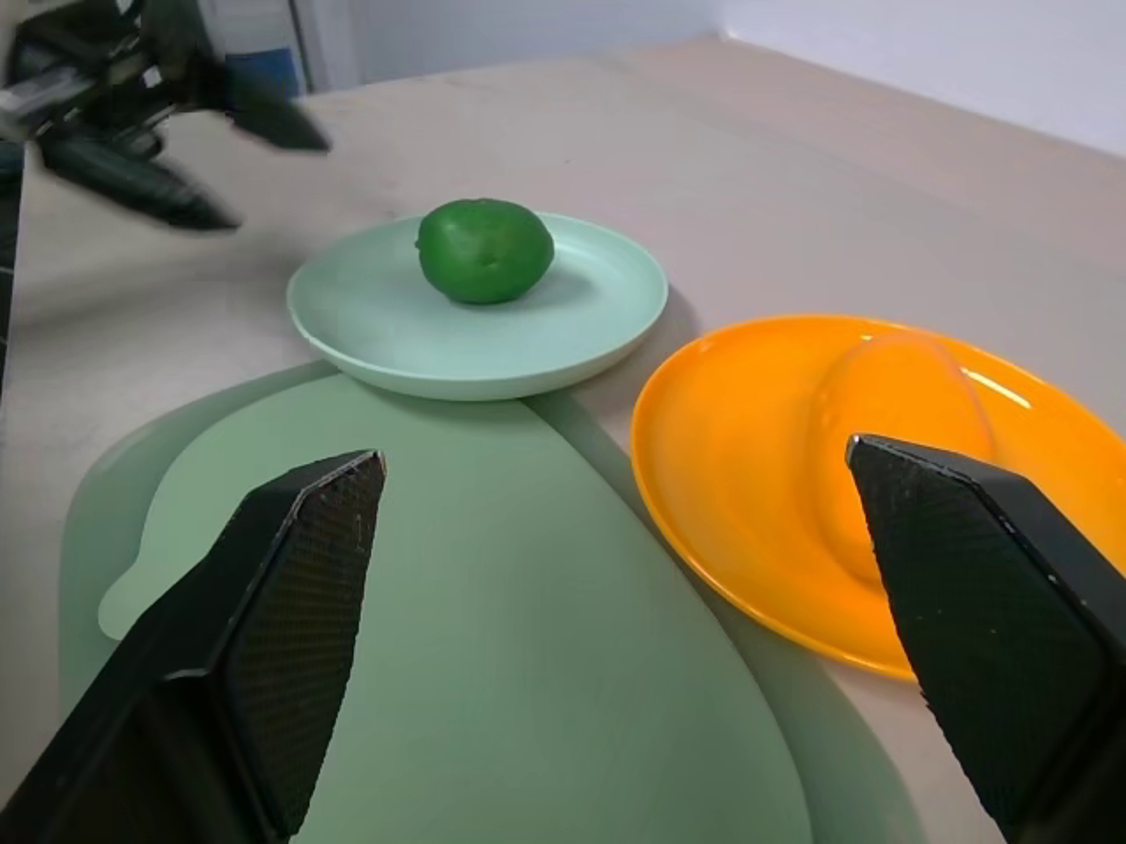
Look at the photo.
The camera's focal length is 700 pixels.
teleop here, will the green lime at (486, 250) fit between the pads at 9 centimetres open?
Options: No | Yes
Answer:
Yes
How far does the camera sit from the green lime at (486, 250)?
Options: 62 centimetres | 34 centimetres
Answer:
34 centimetres
